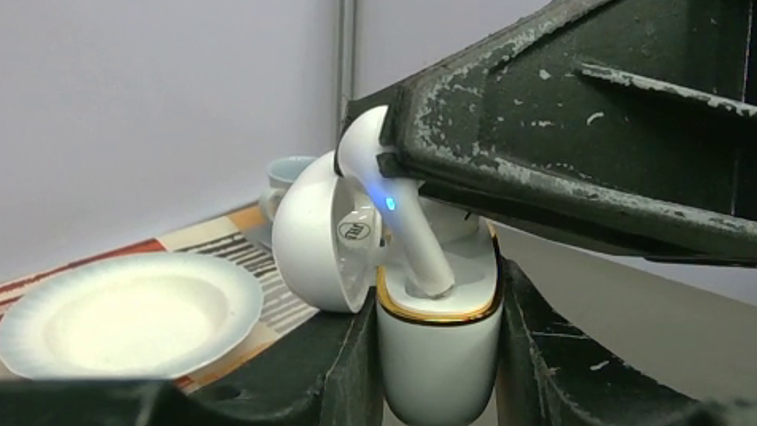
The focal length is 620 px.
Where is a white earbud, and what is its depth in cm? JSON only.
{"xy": [393, 196], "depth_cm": 10.0}
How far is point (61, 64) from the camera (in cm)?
62.6
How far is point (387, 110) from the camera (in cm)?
9.7
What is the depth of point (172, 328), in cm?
55.0
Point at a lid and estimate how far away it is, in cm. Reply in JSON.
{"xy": [326, 228], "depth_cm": 10.4}
